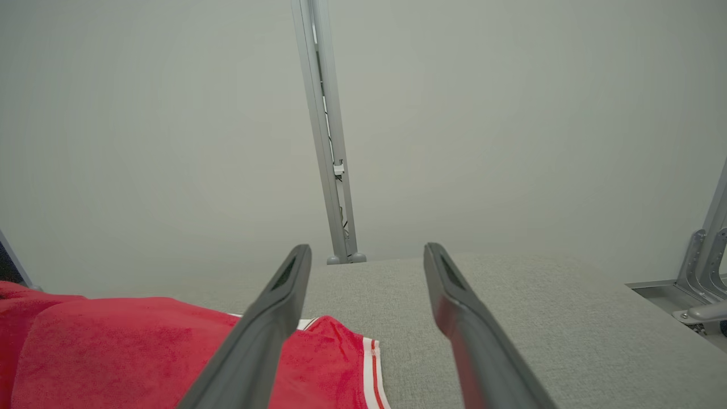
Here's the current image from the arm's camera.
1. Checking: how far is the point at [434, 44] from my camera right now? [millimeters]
590 millimeters
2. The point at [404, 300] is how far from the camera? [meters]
0.353 meters
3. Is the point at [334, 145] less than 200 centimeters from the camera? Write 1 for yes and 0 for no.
1
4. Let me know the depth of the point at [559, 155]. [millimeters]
658 millimeters
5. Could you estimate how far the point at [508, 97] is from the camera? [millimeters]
621 millimeters
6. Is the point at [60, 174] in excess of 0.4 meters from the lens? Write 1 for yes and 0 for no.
1
